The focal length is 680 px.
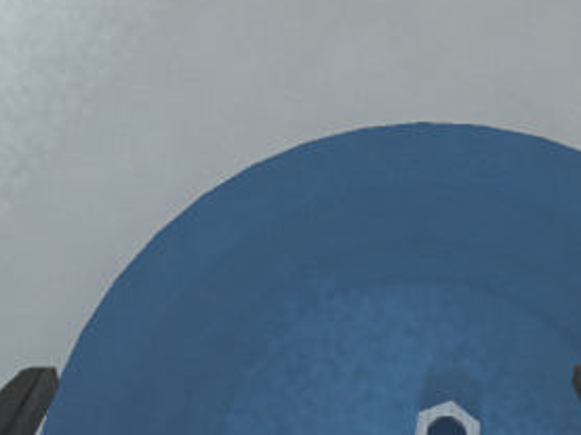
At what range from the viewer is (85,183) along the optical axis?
19.9 cm

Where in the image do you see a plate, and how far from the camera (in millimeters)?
(379, 318), 161 millimeters

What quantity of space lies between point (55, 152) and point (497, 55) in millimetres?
131

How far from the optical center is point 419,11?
0.200 m

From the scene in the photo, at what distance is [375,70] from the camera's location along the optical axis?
0.638ft

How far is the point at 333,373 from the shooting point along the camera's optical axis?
0.518 ft

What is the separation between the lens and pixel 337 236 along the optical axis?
6.49 inches

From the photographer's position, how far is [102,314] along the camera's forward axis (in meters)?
0.159

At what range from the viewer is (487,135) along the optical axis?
15.8 centimetres

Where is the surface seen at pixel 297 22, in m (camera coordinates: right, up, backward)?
(0.002, 0.059, -0.207)

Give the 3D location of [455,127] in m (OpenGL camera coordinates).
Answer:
(0.039, 0.021, -0.160)

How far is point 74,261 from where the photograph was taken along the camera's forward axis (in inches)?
7.44

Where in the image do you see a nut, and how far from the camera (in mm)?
(447, 415), 143 mm
